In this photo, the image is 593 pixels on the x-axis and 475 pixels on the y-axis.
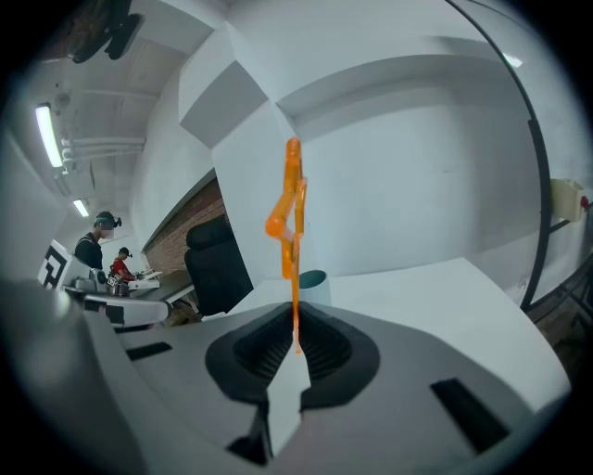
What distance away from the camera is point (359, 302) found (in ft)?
1.071

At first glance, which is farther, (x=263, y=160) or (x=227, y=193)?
(x=227, y=193)

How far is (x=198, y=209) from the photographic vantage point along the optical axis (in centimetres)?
105.4

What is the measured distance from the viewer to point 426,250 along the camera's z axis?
0.478 meters

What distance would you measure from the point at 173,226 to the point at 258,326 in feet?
6.526

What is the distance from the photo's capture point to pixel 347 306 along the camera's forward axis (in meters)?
0.327

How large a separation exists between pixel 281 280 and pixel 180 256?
174.2 centimetres

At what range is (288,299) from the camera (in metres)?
0.439

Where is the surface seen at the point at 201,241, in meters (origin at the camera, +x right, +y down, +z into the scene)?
(-0.611, 0.040, 0.802)

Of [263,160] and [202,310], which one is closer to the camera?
[263,160]

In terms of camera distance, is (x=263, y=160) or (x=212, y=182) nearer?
(x=263, y=160)

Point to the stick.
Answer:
(294, 270)

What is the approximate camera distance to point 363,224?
1.873 ft

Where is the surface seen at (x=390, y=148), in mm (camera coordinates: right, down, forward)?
(373, -343, 441)

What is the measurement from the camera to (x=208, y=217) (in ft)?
3.356

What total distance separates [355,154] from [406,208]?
0.304 meters

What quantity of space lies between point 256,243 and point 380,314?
0.530m

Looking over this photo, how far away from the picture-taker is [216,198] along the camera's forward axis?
926 mm
